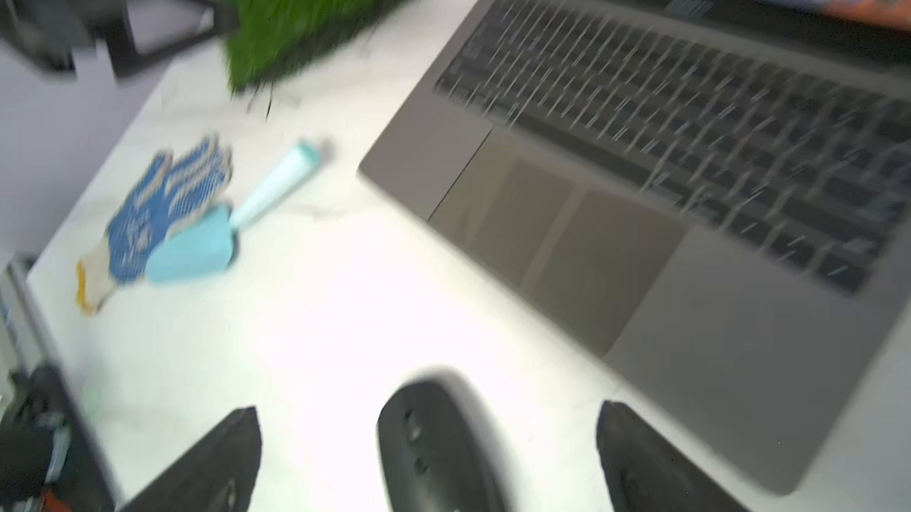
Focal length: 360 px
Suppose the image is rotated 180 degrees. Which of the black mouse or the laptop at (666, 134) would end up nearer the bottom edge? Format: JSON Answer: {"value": "the laptop"}
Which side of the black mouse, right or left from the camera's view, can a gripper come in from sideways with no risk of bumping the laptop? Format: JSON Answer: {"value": "left"}
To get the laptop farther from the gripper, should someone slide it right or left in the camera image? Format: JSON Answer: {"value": "right"}
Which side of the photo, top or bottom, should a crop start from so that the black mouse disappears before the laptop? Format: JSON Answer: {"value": "bottom"}
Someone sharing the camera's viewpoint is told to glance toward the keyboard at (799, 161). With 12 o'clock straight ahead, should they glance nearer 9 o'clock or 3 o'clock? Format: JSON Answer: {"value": "3 o'clock"}
